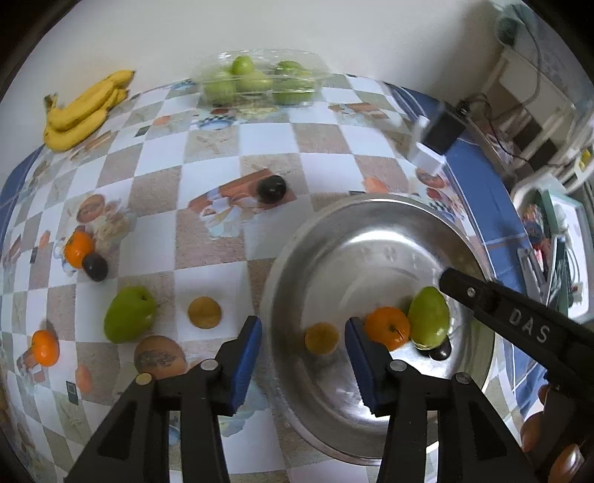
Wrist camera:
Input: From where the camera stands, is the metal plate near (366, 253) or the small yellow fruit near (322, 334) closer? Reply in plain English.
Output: Looking at the metal plate near (366, 253) and the small yellow fruit near (322, 334), the camera sits closer to the small yellow fruit.
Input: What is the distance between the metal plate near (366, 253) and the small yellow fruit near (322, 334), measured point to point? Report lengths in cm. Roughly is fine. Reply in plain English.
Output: Going straight from the metal plate near (366, 253) to the small yellow fruit near (322, 334) covers 9cm.
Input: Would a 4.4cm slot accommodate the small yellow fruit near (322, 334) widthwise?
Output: yes
